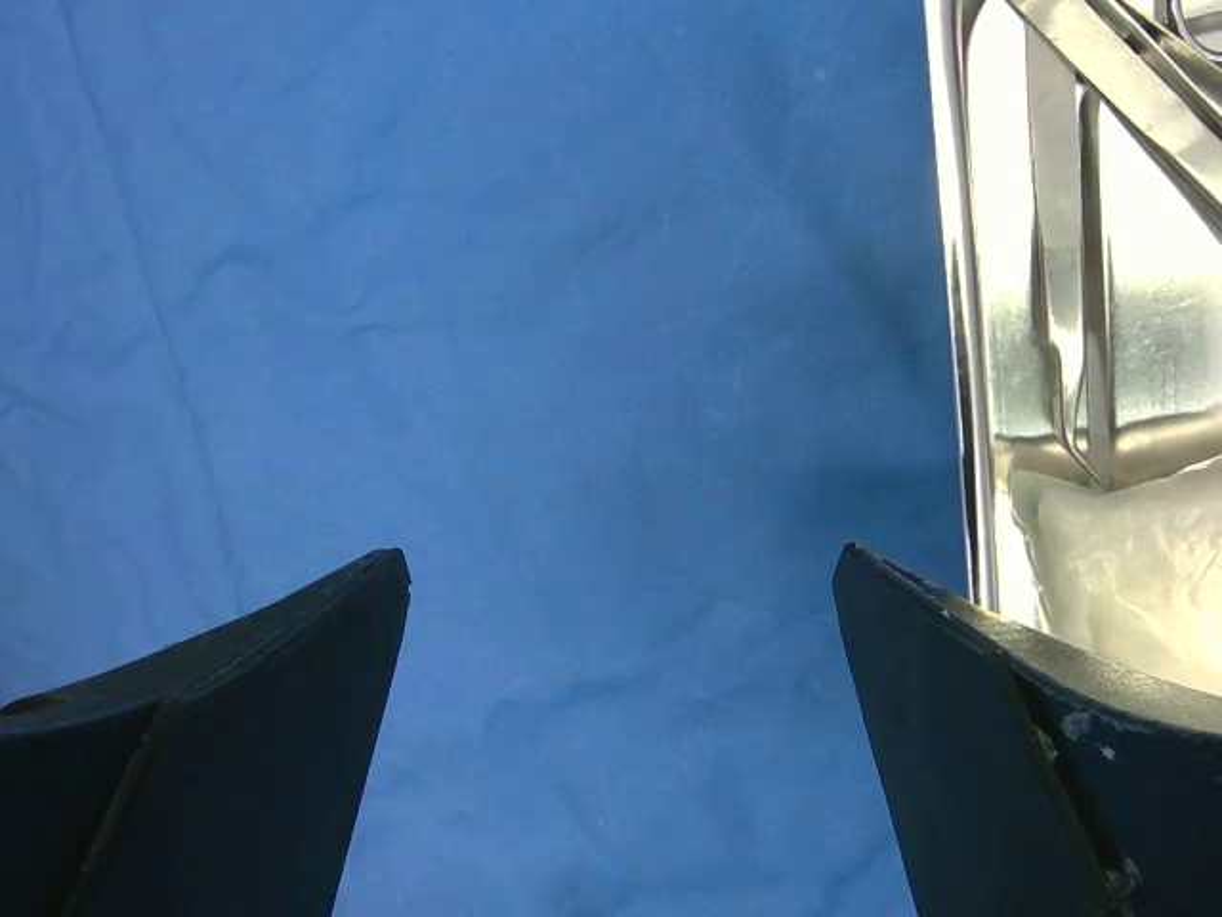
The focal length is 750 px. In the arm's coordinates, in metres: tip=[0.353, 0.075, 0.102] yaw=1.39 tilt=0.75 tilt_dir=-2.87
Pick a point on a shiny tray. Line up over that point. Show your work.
Shiny tray: at (967, 304)
Spot straight below the gripper: (730, 471)
Error right in the image ~ 0.062 m
Error up in the image ~ 0.049 m
Image right, in the arm's axes = (cos(yaw), sin(yaw)) = (cos(1.39), sin(1.39)) = (0.180, 0.984)
Image up, in the arm's axes = (-sin(yaw), cos(yaw)) = (-0.984, 0.180)
Move = error right * image right + error up * image up = 0.062 * (0.180, 0.984) + 0.049 * (-0.984, 0.180) = (-0.037, 0.070) m
Goal = tip + move = (0.353, 0.075) + (-0.037, 0.070) = (0.316, 0.145) m
Length of the move = sqrt((-0.037)**2 + 0.070**2) = 0.079 m
Lined up already (within 0.02 m)? 0.079 >= 0.02, so no
